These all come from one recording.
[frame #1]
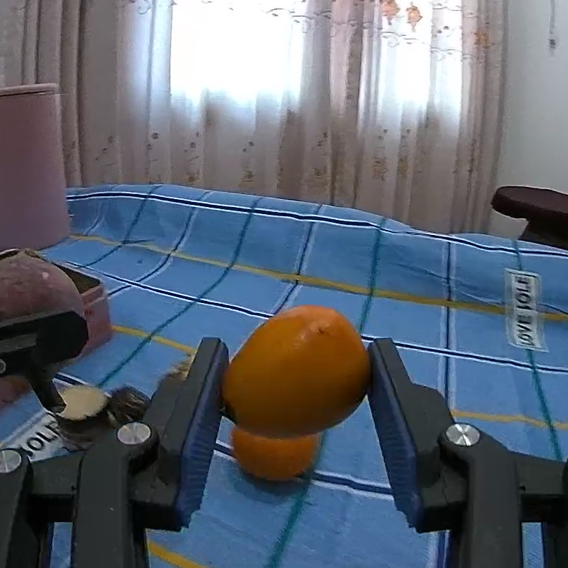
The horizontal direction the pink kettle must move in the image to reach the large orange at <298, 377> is right.
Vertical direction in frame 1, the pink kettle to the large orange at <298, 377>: down.
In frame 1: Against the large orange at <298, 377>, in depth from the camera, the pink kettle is farther.
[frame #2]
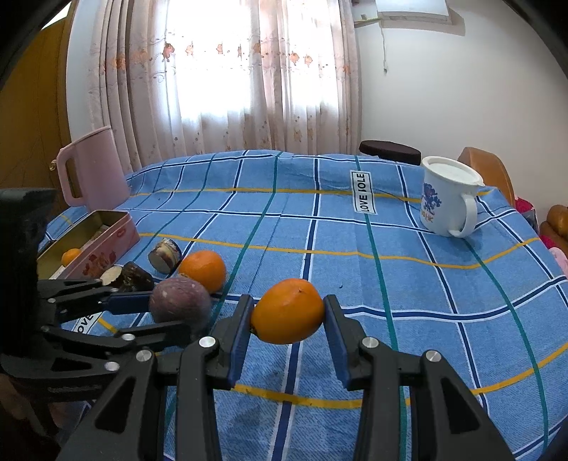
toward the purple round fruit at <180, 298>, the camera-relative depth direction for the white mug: closer
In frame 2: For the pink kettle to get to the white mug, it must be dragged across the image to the right.
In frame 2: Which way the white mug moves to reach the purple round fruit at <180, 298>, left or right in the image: left.
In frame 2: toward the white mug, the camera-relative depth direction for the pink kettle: closer
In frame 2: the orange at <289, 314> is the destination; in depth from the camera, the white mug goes closer
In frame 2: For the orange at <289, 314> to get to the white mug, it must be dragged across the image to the right.
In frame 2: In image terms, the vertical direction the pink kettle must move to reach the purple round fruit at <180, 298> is down.
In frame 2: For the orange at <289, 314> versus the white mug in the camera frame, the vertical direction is down.
